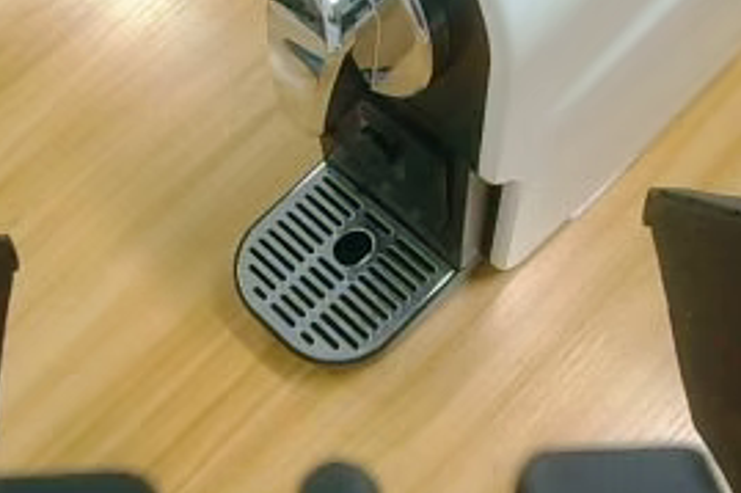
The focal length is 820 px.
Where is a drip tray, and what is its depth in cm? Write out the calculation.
Position in the image: (331, 271)
Opposite edges: (273, 209), (397, 334)
Span in the image = √((397 − 273)² + (334 − 209)²) = 176 px
Actual span ≈ 8.2 cm
Distance = focal length × actual span / span in the image = 820 × 8.2 / 176 = 38.2 cm
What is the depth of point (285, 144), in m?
0.42
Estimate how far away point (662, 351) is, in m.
0.36
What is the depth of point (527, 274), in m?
0.38
